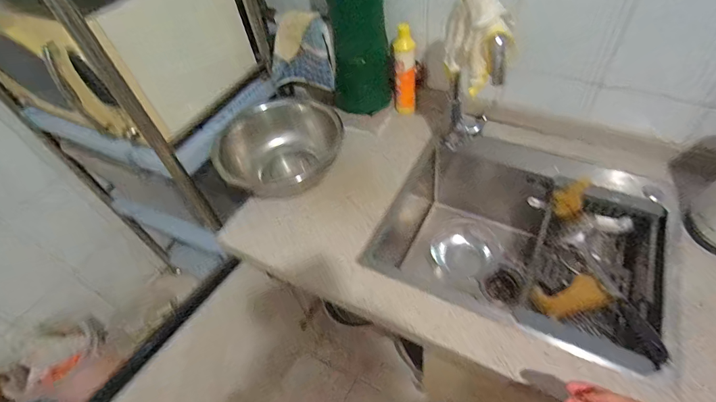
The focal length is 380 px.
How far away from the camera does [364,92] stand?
92.4 cm

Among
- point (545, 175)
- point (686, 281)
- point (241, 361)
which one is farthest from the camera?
point (241, 361)

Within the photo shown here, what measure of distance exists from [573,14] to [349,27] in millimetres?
472

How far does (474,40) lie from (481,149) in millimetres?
356

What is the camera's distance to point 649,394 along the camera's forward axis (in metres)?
0.556

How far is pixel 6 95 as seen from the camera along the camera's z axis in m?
1.047

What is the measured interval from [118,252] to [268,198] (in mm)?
1015

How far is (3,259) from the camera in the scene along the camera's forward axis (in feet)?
4.249

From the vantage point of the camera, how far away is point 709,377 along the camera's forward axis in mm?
560

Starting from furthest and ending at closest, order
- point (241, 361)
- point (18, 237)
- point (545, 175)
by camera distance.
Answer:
point (18, 237), point (241, 361), point (545, 175)

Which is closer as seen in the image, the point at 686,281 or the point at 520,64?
the point at 686,281

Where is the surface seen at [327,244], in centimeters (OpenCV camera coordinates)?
(-6.1, 9.0, 79.6)

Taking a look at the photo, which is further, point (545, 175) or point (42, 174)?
point (42, 174)

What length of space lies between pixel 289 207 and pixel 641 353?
2.325 ft

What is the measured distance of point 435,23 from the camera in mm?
893

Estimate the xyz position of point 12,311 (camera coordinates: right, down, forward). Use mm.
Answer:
(-1134, 360, 1318)

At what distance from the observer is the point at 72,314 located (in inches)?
55.99

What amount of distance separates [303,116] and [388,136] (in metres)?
0.223

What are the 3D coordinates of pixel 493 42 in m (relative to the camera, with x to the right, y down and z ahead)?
(0.219, -0.255, 0.593)

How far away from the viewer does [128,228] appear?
5.133ft

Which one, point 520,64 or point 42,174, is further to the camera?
point 42,174

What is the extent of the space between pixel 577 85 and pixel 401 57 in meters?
0.418

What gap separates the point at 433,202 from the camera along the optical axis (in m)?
1.076
